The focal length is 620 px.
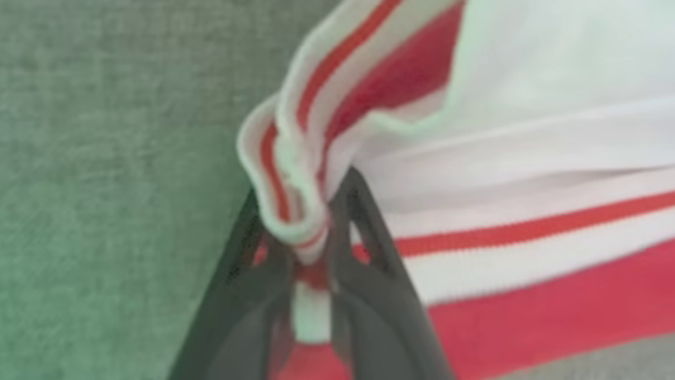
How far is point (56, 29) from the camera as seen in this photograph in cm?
8.3

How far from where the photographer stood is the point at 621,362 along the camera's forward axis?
13.9cm

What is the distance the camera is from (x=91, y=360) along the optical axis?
0.340ft

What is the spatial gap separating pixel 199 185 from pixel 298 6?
0.103 feet

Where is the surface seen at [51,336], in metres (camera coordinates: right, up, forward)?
(-0.044, -0.022, 0.100)

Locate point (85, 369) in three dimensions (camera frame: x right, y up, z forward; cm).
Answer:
(-4.0, -2.8, 10.4)

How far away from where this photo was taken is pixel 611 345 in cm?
13.7

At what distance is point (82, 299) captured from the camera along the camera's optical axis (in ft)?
0.325

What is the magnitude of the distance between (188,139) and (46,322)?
0.119 feet

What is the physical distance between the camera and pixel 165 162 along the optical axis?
0.094 meters

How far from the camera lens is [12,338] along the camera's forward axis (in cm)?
9.9

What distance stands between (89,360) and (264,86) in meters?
0.052

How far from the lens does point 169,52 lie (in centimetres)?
8.8

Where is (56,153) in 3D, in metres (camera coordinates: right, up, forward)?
(-0.041, 0.005, 0.089)

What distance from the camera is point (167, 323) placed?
0.343 ft
